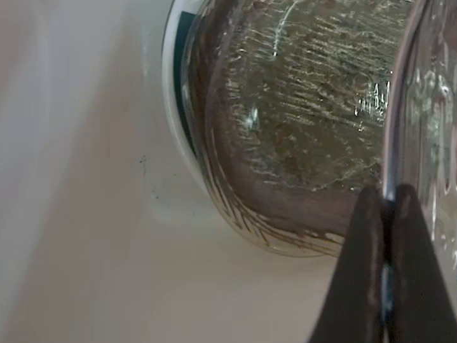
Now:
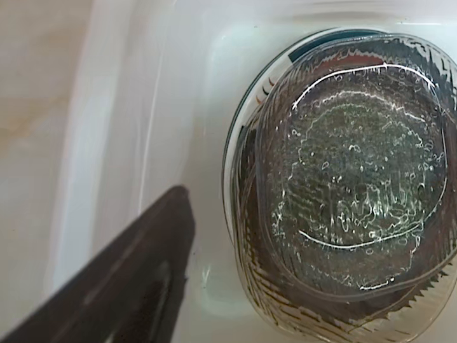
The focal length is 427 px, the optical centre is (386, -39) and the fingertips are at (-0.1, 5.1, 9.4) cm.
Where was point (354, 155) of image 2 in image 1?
[346, 38]
